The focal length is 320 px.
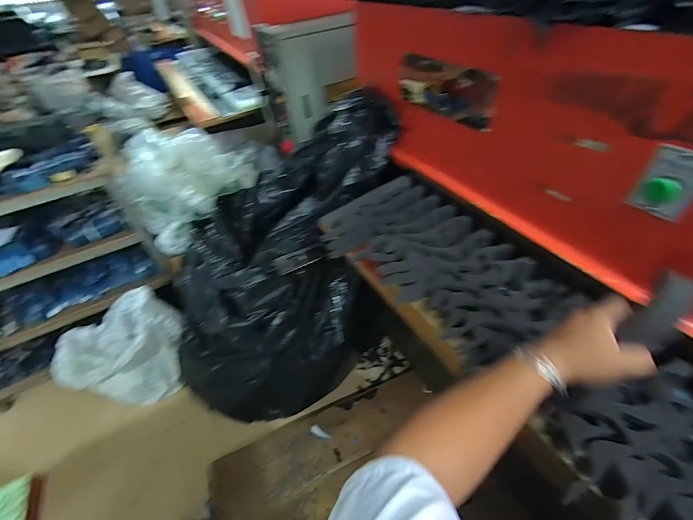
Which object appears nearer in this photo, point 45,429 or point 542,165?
point 542,165

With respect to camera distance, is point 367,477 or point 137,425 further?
point 137,425

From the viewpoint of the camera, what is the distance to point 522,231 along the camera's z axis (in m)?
0.622

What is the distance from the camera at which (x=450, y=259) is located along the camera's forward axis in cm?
63.6

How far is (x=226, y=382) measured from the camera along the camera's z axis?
4.355 ft

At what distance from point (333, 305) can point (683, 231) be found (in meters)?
0.916

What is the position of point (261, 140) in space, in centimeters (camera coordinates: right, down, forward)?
(-44.6, -62.5, 166.8)

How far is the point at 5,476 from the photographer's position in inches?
60.22

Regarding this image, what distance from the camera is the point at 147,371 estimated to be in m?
1.584

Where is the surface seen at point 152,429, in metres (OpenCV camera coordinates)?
(-0.887, 0.774, 1.460)

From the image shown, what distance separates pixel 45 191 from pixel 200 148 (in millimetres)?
600

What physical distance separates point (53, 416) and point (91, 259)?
959 millimetres

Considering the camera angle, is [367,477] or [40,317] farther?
[40,317]

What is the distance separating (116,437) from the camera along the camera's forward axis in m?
1.388

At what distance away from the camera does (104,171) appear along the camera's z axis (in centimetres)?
132.6

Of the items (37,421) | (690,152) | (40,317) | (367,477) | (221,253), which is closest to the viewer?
(367,477)

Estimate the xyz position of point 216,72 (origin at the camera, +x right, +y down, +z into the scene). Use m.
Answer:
(-0.778, -1.125, 1.918)

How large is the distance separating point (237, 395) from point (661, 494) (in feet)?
4.422

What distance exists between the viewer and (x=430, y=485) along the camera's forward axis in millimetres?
269

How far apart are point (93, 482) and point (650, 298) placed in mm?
1866

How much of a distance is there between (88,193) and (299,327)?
4.066ft

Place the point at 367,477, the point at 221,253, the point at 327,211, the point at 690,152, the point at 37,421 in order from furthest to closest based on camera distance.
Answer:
the point at 37,421 → the point at 221,253 → the point at 327,211 → the point at 690,152 → the point at 367,477

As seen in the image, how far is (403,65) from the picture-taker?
0.785 m
